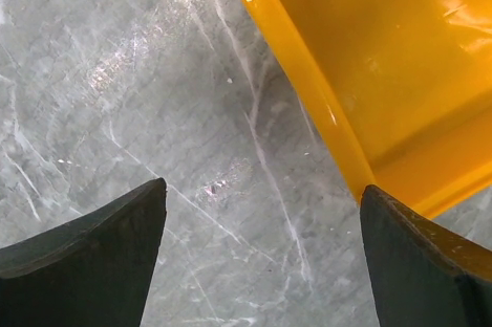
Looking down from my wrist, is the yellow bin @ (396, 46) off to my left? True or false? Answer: False.
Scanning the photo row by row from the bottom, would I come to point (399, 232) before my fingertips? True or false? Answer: True.
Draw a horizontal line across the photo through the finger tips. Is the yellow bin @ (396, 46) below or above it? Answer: Above.
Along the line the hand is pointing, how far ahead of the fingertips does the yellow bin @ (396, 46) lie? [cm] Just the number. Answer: 9.3
